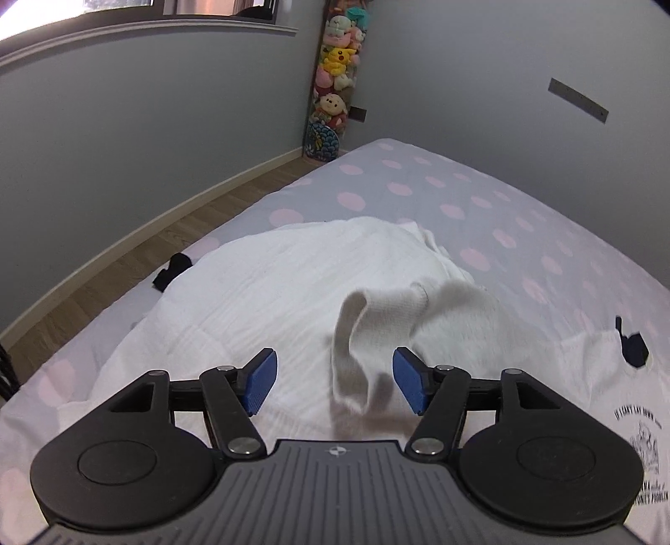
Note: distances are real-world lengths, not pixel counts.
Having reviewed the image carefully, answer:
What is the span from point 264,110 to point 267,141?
21.9 centimetres

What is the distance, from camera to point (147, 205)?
1184 millimetres

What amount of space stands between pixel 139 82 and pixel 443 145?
1736 millimetres

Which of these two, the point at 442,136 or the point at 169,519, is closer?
the point at 169,519

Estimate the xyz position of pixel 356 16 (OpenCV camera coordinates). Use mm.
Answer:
(159, -1687, 1434)

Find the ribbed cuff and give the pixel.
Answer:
[369,336]

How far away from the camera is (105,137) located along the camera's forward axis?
0.830 metres

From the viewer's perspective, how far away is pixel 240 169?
1670 mm

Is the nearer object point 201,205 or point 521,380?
point 521,380

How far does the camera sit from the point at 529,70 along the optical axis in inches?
46.84

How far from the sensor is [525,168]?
151.1 cm

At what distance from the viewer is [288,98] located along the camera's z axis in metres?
1.716

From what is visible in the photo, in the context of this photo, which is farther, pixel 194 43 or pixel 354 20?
pixel 354 20

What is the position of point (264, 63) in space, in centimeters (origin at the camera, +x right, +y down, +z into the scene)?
(-37.4, -119.6, 137.6)

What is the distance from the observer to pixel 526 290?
54.3 centimetres

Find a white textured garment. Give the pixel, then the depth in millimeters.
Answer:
(272, 285), 254 millimeters

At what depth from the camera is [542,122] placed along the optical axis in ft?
4.297

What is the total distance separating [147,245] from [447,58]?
1.965m

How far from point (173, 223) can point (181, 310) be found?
1344 mm
